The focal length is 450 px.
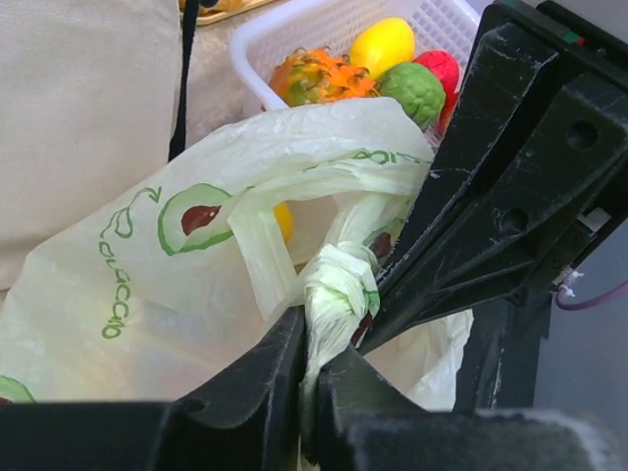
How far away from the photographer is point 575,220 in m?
0.154

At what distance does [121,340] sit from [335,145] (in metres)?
0.158

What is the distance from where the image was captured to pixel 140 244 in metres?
0.220

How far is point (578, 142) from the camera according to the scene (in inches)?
4.71

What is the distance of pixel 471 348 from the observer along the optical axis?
1.438 ft

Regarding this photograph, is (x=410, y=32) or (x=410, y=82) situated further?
(x=410, y=32)

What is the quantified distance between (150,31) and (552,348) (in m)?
0.498

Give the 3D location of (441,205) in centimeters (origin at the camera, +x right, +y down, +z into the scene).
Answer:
(4.5, -1.0, 15.3)

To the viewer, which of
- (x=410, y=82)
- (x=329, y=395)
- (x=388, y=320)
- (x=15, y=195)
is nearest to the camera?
(x=329, y=395)

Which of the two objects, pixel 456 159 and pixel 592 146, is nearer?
pixel 592 146

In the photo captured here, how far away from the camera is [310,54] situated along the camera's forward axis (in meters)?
0.370

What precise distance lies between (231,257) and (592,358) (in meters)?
0.494

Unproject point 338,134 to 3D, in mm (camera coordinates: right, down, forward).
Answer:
(10, -42, 186)

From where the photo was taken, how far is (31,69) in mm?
188

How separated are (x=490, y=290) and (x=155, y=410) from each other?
0.573 feet

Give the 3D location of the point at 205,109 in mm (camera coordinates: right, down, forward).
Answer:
(-103, -119, 428)

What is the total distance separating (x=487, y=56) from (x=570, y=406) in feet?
1.525

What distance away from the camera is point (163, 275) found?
0.746ft

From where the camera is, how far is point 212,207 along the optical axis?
0.653ft

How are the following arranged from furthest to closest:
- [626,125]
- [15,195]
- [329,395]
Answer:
[15,195] > [626,125] > [329,395]

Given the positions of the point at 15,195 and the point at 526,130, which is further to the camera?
the point at 15,195

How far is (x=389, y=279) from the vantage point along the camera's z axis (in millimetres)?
164

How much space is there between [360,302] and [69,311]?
0.184m
